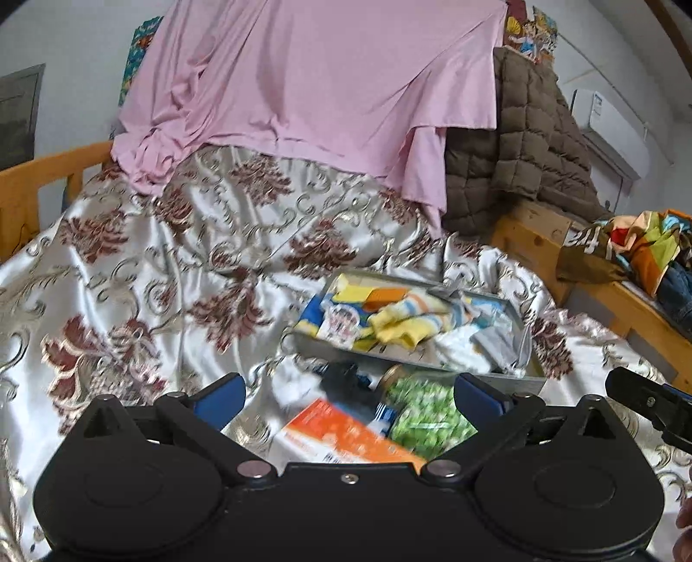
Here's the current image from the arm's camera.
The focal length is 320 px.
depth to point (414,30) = 0.868 metres
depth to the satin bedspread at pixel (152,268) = 0.405 metres
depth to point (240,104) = 0.882 metres
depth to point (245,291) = 0.452 metres
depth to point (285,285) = 0.579 metres
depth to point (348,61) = 0.896 metres
